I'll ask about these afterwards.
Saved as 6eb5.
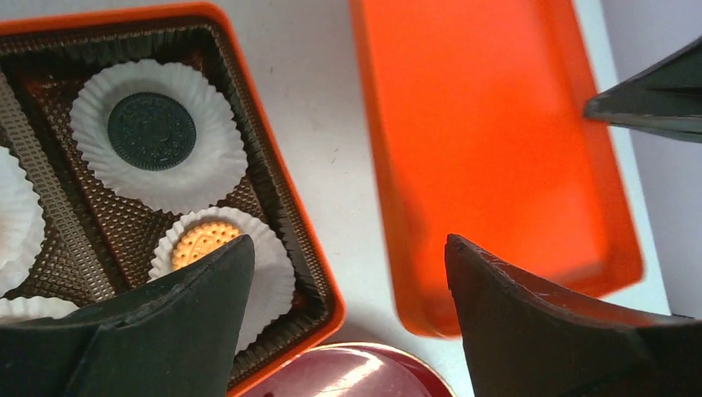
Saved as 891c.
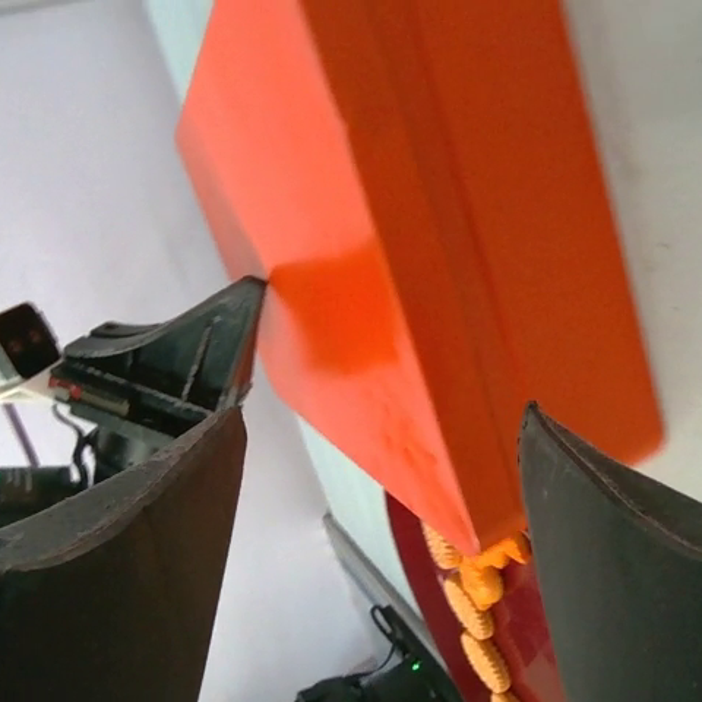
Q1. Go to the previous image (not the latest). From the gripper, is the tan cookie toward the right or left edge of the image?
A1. Left.

